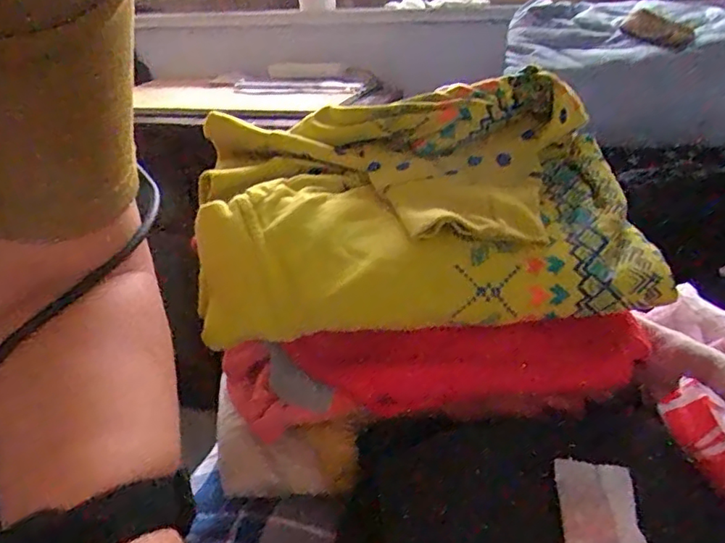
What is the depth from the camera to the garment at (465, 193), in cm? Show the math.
Edges: (198, 310), (669, 268)
True size across the line of sight ≈ 31.1 cm
Size in the image = sqrt((669 - 198)^2 + (310 - 268)^2) = 473 px
Focal length ≈ 580 px
Depth = focal length * true size / size in the image = 580 * 31.1 / 473 = 38.1 cm
